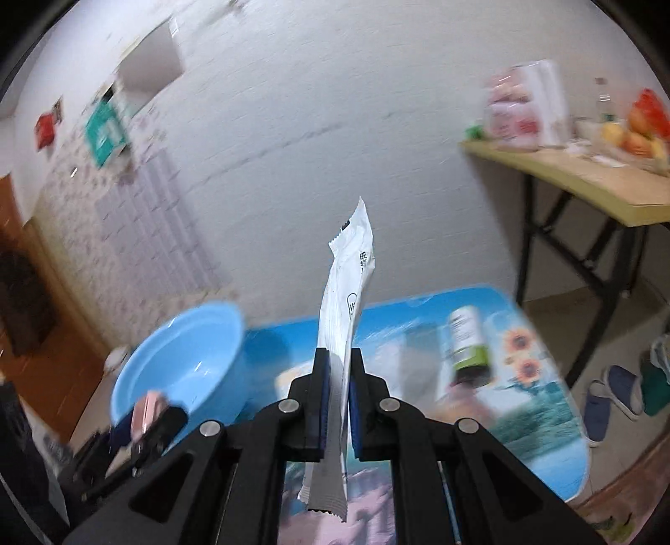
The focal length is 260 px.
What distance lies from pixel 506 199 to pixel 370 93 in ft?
1.707

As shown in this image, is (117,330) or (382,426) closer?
(382,426)

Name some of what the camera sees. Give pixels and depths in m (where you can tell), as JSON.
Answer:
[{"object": "yellow side table", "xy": [586, 180]}, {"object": "pink case", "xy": [144, 411], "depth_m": 0.122}, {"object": "blue basin", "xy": [180, 356], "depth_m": 0.384}, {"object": "green-labelled bottle", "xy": [467, 343], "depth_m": 0.244}, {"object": "long white sachet", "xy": [345, 302], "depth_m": 0.135}]

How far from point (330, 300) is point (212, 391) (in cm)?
17.1

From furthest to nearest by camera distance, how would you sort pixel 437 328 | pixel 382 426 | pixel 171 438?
pixel 437 328
pixel 171 438
pixel 382 426

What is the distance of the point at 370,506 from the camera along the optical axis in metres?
0.167

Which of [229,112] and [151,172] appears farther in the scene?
[151,172]

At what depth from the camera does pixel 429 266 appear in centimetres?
82.1

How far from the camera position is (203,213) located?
785 mm

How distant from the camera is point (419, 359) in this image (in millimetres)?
280

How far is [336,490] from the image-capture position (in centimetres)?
7.9

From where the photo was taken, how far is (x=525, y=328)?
0.275m

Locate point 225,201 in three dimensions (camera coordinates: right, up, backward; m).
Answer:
(-0.366, 0.284, -0.759)

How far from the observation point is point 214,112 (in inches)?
22.94

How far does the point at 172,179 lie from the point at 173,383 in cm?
71.4

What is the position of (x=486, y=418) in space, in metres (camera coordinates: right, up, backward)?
(0.154, -0.134, -0.205)

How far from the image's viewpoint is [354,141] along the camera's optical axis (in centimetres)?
62.6

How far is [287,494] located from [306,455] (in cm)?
20.7
